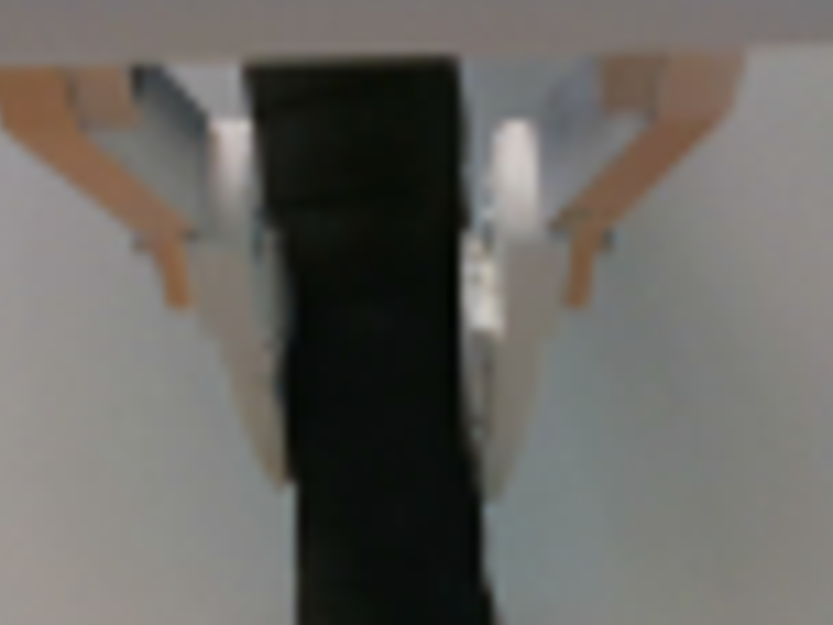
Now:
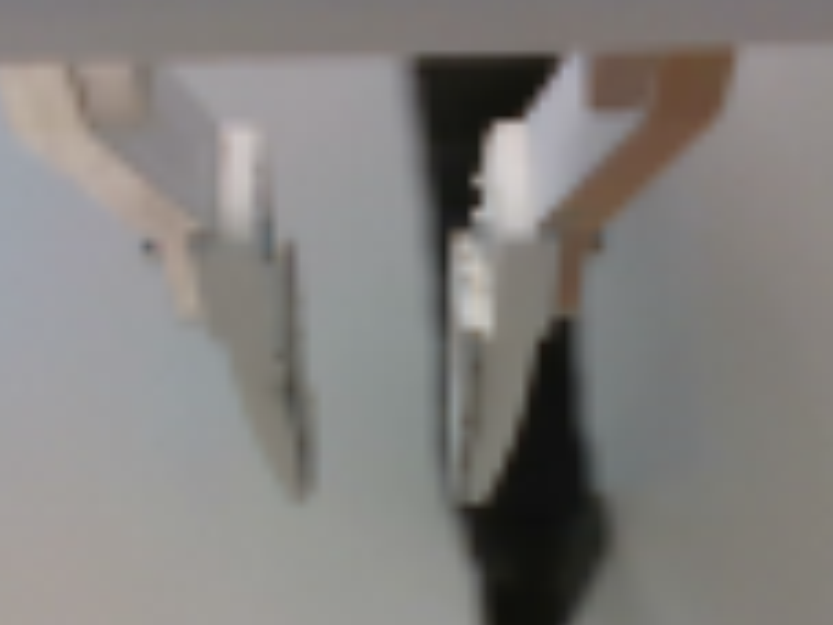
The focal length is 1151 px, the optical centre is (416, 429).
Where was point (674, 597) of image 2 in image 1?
out of view
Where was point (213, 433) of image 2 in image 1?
out of view
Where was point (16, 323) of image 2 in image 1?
out of view
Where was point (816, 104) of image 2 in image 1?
out of view
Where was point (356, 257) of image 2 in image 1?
out of view
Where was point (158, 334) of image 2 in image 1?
out of view
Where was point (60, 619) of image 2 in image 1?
out of view
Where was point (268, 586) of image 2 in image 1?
out of view
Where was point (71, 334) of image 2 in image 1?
out of view
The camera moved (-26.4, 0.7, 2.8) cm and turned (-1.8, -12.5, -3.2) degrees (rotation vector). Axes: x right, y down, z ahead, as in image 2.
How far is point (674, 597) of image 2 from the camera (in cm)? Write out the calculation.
In image 1: out of view, so can't triangulate
Depth by eye ≈ 32.0 cm
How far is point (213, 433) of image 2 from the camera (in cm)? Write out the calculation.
In image 1: out of view, so can't triangulate
Depth by eye ≈ 33.3 cm
